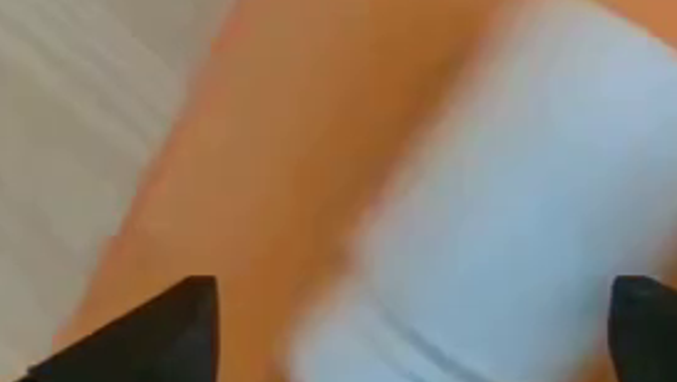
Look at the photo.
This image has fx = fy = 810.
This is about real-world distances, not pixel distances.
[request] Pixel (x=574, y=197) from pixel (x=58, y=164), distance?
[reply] 11.4 centimeters.
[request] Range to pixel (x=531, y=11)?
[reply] 13.0 centimeters.
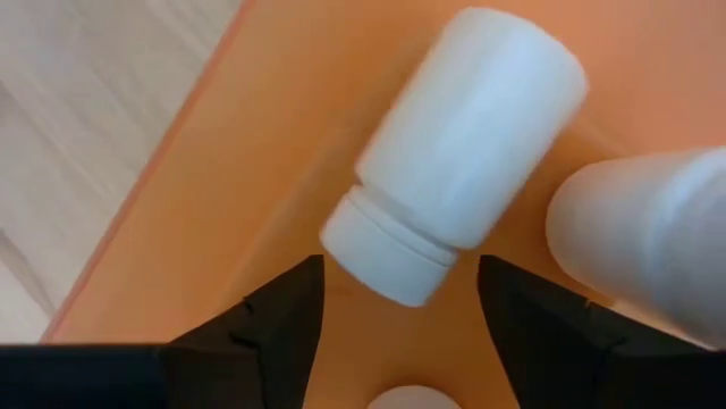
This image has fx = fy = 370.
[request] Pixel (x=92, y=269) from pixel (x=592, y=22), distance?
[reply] 21.0 centimeters.
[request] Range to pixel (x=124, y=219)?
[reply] 15.0 centimeters.
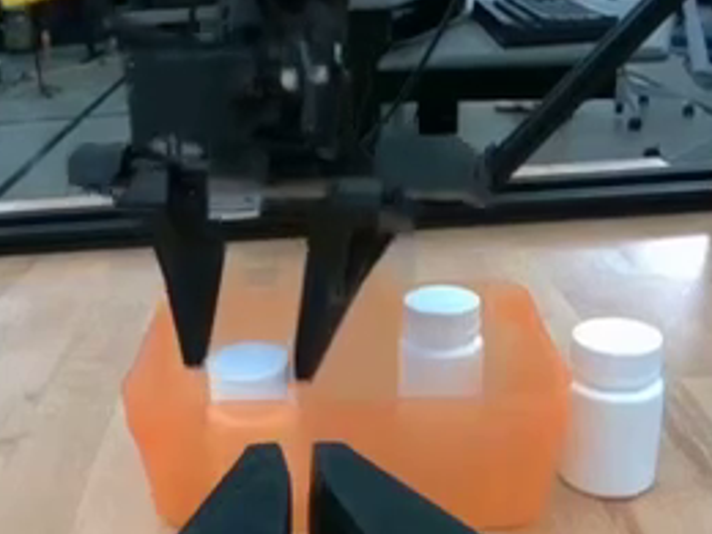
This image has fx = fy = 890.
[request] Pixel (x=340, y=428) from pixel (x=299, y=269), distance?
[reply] 33.6 centimeters.
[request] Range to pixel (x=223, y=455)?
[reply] 35.5 centimeters.
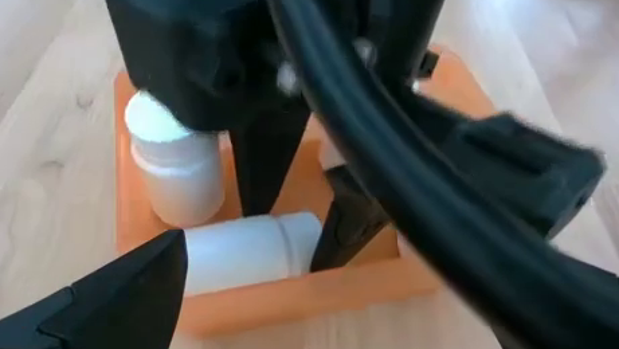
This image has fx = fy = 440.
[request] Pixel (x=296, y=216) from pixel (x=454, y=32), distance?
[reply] 26.2 centimeters.
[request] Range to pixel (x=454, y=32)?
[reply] 38.2 centimeters.
